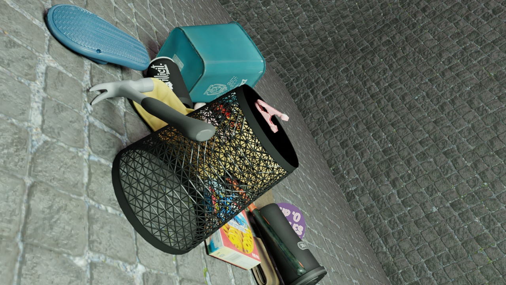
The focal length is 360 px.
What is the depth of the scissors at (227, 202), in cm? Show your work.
Edges: (222, 178), (222, 220)
Physical size across the view ≈ 8.8 cm
Size in pixels = 220 - 178 = 42 px
Distance = focal length × physical size / size in pixels = 360 × 8.8 / 42 = 75.4 cm
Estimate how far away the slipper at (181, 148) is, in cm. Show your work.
Edges: (149, 78), (223, 174)
Physical size across the view ≈ 25.3 cm
Size in pixels = √((223 - 149)² + (174 - 78)²) = 121 px
Distance = focal length × physical size / size in pixels = 360 × 25.3 / 121 = 75.3 cm
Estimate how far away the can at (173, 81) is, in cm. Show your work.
Edges: (146, 69), (193, 104)
Physical size across the view ≈ 13.9 cm
Size in pixels = √((193 - 146)² + (104 - 69)²) = 59 px
Distance = focal length × physical size / size in pixels = 360 × 13.9 / 59 = 84.8 cm
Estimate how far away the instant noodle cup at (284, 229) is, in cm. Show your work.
Edges: (271, 203), (310, 253)
Physical size across the view ≈ 17.6 cm
Size in pixels = √((310 - 271)² + (253 - 203)²) = 63 px
Distance = focal length × physical size / size in pixels = 360 × 17.6 / 63 = 100.6 cm
